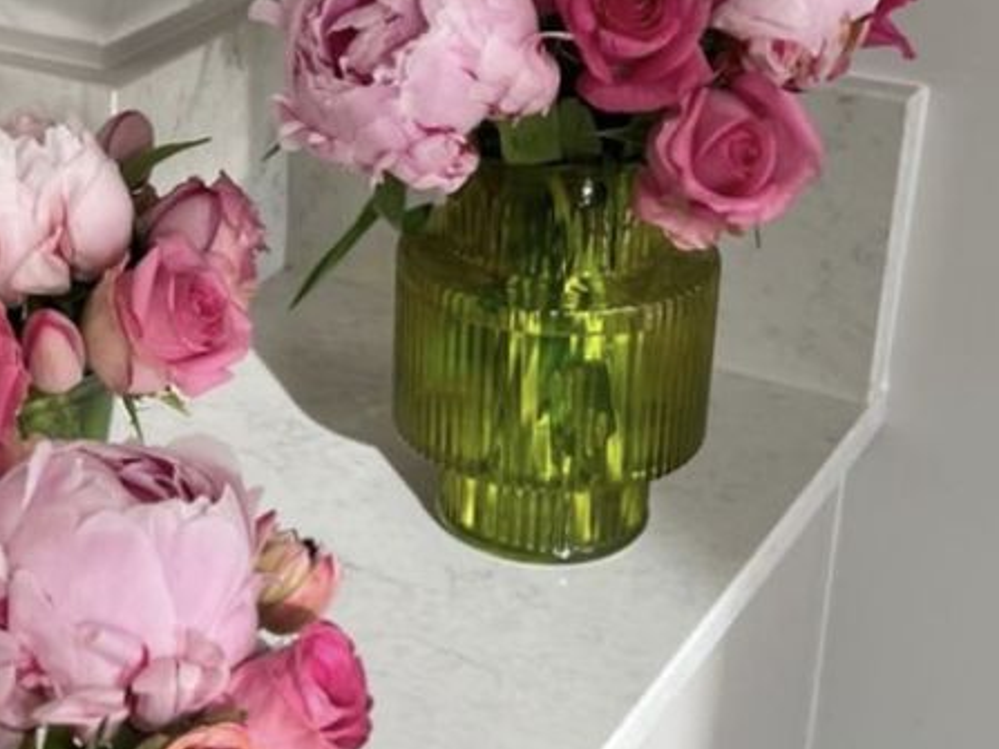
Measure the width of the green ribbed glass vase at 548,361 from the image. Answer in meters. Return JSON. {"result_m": 0.15}
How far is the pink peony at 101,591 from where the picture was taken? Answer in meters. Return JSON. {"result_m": 1.05}
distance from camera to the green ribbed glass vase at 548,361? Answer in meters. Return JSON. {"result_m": 1.50}
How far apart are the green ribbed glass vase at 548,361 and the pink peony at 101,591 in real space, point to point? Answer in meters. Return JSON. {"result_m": 0.49}
